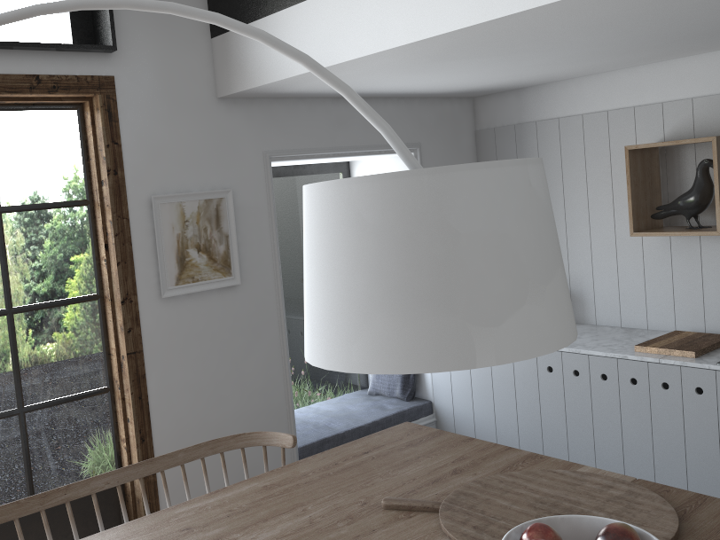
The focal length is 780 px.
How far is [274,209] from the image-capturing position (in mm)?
3995

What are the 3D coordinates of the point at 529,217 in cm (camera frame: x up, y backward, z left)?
(8, -118, -25)

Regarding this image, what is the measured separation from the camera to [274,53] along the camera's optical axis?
3353 millimetres

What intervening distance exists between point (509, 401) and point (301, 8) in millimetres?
2405

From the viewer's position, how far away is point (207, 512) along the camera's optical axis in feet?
7.60

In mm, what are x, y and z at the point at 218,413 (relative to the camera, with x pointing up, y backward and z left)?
(-698, -3796, 686)

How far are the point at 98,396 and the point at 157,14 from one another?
5.82 ft

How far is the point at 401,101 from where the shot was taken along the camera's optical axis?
4573mm

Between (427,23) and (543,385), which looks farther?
(543,385)

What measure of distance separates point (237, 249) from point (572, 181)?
2.00 metres

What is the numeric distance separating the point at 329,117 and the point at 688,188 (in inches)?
73.8

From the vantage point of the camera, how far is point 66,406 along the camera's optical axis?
3432 mm

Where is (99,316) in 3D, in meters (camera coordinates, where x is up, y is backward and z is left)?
(-0.21, -3.52, 1.19)

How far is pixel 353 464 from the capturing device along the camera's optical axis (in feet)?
8.63

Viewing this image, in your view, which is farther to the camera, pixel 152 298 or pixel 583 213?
pixel 583 213

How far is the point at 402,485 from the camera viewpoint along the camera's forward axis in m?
2.42

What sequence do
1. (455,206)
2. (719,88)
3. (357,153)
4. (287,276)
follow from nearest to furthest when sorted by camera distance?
(455,206) < (719,88) < (357,153) < (287,276)

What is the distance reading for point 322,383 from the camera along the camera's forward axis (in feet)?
16.4

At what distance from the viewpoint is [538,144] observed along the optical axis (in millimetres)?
4683

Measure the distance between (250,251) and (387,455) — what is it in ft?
5.06

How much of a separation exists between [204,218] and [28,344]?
0.97m

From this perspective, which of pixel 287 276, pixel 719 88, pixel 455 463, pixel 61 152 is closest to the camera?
pixel 455 463

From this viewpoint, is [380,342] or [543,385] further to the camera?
[543,385]
